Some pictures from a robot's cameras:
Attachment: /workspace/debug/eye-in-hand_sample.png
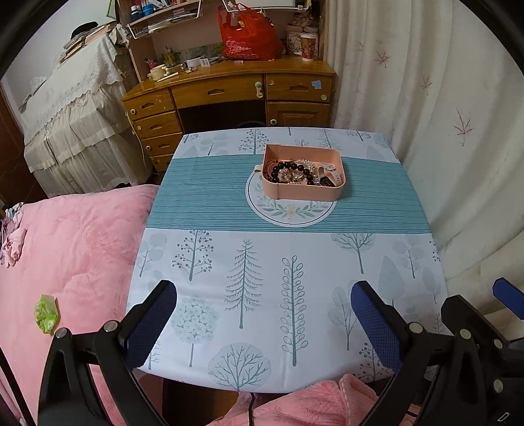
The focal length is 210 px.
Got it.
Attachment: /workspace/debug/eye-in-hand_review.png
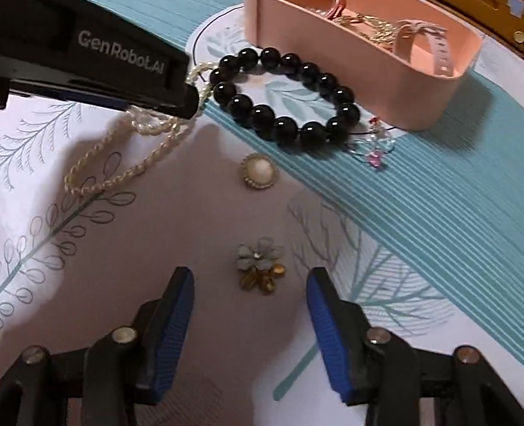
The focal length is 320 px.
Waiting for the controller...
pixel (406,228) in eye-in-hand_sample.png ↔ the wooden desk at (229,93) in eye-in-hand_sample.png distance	38.2 in
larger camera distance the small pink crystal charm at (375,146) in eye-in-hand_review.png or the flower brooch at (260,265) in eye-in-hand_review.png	the small pink crystal charm
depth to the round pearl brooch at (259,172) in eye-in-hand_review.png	6.3 in
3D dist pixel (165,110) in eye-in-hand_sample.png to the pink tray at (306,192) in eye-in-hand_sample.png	39.8 in
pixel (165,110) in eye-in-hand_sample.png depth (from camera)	38.7 in
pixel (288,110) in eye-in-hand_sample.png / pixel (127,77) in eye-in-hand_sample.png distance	42.5 in
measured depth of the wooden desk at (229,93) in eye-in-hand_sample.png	36.3 in
